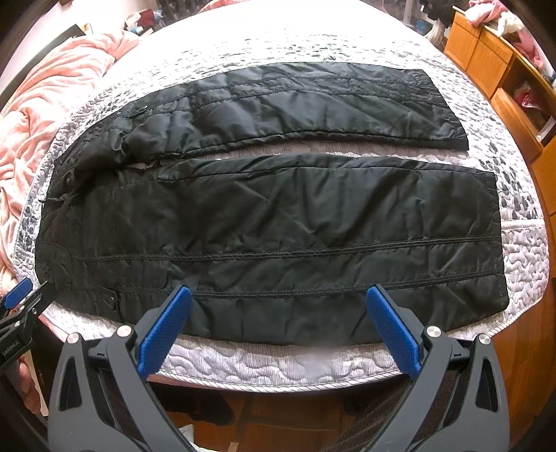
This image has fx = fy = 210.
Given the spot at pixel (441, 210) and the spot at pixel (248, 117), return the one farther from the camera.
spot at pixel (248, 117)
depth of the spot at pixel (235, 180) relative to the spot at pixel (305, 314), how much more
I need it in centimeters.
4.0
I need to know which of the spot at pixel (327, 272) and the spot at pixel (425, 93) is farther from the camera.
spot at pixel (425, 93)
